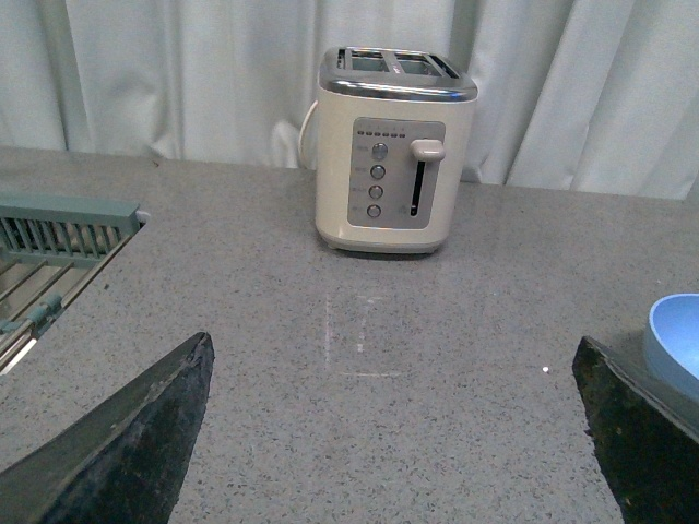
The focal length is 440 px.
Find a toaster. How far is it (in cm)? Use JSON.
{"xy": [394, 108], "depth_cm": 39.0}
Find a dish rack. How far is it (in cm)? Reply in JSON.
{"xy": [59, 240], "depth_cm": 59.7}
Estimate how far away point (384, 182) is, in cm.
42.7
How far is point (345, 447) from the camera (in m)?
0.29
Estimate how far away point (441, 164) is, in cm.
42.0
